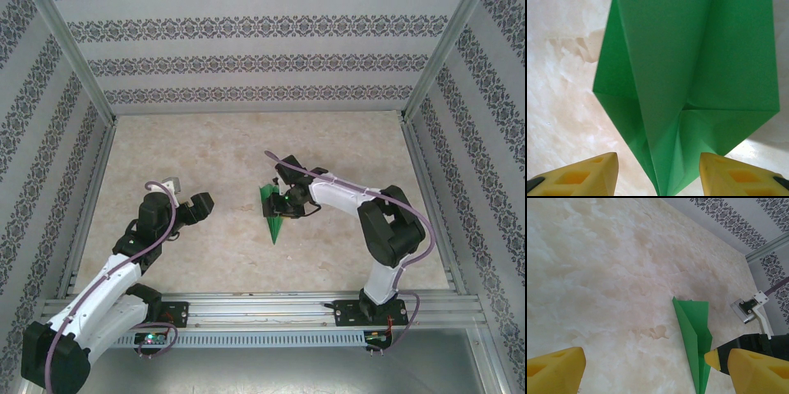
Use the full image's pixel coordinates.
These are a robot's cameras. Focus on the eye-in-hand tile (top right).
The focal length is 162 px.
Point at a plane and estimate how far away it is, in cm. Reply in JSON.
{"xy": [691, 81], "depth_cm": 9.5}
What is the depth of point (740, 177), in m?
0.07
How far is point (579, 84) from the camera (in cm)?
15.4
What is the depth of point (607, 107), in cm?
8.6
